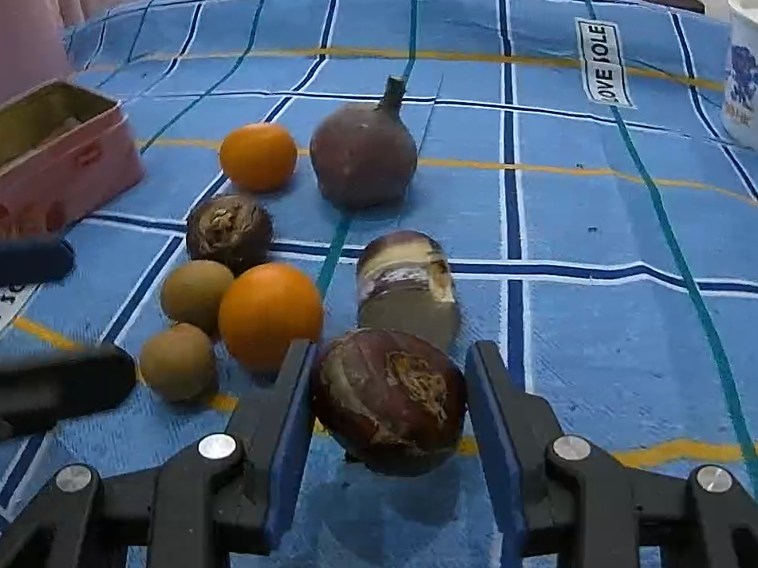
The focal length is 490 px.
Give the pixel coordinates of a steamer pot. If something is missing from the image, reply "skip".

skip

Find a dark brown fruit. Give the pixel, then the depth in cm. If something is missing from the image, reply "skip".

(390, 412), 9.7cm

